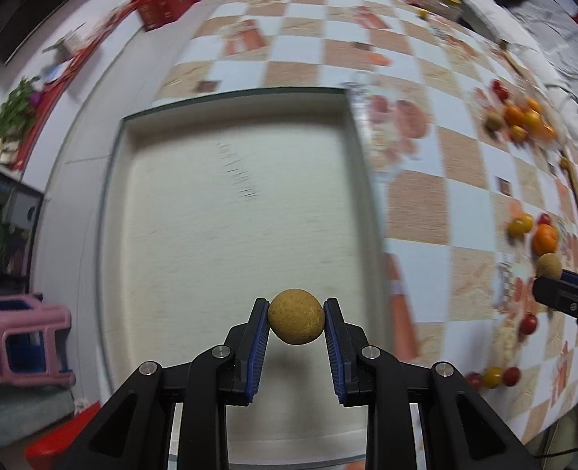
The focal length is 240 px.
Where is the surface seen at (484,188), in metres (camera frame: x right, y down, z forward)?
(0.204, -0.051, 0.192)

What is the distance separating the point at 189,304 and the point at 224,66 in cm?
25.8

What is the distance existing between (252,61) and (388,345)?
1.031ft

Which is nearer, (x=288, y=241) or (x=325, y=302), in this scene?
(x=325, y=302)

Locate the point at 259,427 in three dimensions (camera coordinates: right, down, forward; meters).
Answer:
(-0.025, 0.152, 0.149)

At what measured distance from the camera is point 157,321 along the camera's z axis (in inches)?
6.55

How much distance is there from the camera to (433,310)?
0.557 ft

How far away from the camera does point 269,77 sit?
0.226 meters

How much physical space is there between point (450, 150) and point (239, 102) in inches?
8.35

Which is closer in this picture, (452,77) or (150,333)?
(150,333)

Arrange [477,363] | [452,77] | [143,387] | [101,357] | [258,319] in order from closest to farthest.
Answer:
[143,387]
[258,319]
[101,357]
[477,363]
[452,77]

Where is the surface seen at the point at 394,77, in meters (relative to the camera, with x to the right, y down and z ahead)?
(0.123, -0.188, 0.225)

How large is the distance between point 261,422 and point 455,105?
1.274 feet

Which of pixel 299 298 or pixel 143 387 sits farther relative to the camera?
pixel 299 298

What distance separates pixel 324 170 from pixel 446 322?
0.166m

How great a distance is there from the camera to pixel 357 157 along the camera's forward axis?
0.188 metres

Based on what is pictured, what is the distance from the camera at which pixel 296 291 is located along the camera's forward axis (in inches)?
4.40

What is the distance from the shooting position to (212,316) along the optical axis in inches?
6.59

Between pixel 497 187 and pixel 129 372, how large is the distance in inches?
16.06

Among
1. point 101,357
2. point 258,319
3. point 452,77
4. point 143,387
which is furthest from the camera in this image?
point 452,77

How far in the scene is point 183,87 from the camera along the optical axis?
8.74 inches

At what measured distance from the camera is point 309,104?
195 mm

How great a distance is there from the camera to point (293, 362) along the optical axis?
0.527 ft
